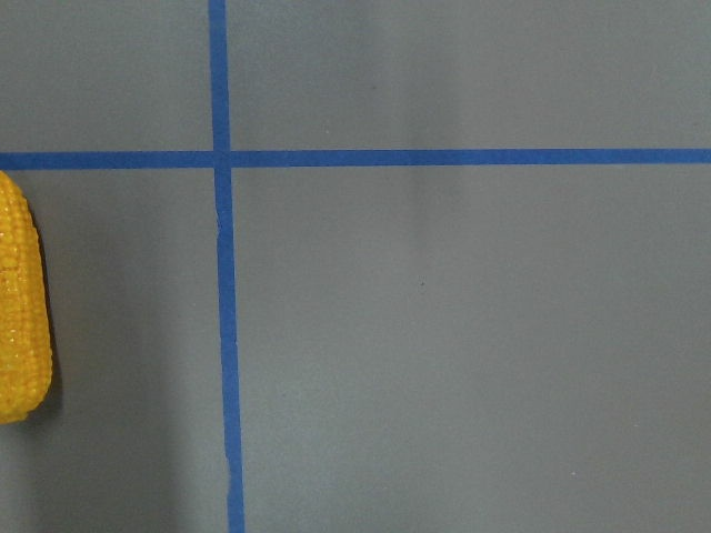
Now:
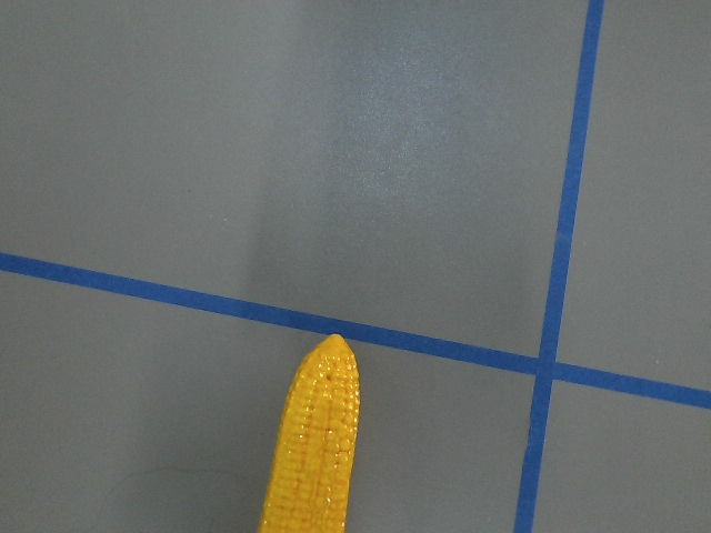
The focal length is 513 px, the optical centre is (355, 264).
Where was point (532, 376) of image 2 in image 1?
[211, 169]
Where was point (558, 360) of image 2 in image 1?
[232, 149]
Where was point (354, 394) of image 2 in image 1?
[13, 216]
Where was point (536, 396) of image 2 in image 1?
[217, 187]
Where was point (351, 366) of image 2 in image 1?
[5, 191]
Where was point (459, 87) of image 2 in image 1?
out of view
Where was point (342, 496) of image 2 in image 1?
[17, 309]
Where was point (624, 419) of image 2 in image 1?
[304, 190]
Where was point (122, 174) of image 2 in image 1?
out of view
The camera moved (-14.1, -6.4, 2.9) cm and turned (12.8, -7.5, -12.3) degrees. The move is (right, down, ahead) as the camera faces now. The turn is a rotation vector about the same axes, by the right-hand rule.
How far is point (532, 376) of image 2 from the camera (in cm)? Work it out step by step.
Same point in image 1: (211, 169)
Lens distortion: small
Corrected for the turn = (211, 169) rotated by (-12.8, 7.5, 12.3) degrees = (294, 265)
Disparity in x = 294 - 532 = -238 px
Pixels from centre = 294 - 355 = -61 px
Depth = (focal length * move right - pixels from centre * move ahead) / disparity = (513 * (-14.1) - (-61) * 2.9) / (-238) = (-7233.3 - (-176.9)) / (-238) = -7056.4 / (-238) = 29.6 cm
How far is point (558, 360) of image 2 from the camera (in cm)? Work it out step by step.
Same point in image 1: (232, 149)
Lens distortion: small
Corrected for the turn = (232, 149) rotated by (-12.8, 7.5, 12.3) degrees = (317, 251)
Disparity in x = 317 - 558 = -241 px
Pixels from centre = 317 - 355 = -38 px
Depth = (focal length * move right - pixels from centre * move ahead) / disparity = (513 * (-14.1) - (-38) * 2.9) / (-241) = (-7233.3 - (-110.2)) / (-241) = -7123.1 / (-241) = 29.6 cm
